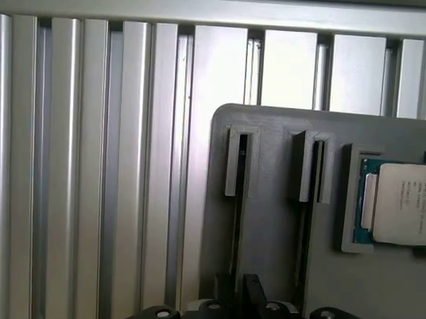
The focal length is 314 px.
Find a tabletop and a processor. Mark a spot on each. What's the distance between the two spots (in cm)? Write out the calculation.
Tabletop: at (54, 198), depth ~ 18.2 cm
Processor: at (408, 203), depth ~ 16.1 cm
Difference across the image ~ 19.5 cm
Depth difference = 18.2 - 16.1 = 2.1 cm
Distance = sqrt(difference across the image**2 + depth difference**2) = sqrt(19.5**2 + 2.1**2) = 19.6 cm
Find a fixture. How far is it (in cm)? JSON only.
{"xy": [277, 263], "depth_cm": 17.6}
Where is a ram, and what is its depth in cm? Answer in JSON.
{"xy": [236, 221], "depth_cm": 17.2}
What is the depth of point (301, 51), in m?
0.179
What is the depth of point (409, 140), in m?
0.174
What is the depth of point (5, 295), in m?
0.185
